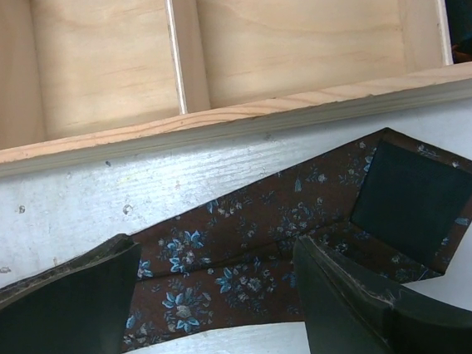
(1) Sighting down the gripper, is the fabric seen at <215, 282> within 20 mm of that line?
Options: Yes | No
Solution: No
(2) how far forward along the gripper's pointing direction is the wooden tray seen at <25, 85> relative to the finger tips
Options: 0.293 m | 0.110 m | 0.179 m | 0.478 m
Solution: 0.110 m
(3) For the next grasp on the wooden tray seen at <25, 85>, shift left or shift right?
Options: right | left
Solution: left
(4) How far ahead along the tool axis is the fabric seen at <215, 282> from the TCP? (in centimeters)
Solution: 1.0 cm.
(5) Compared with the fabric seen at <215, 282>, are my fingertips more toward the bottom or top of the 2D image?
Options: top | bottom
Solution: top
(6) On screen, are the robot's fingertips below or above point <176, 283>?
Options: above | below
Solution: above
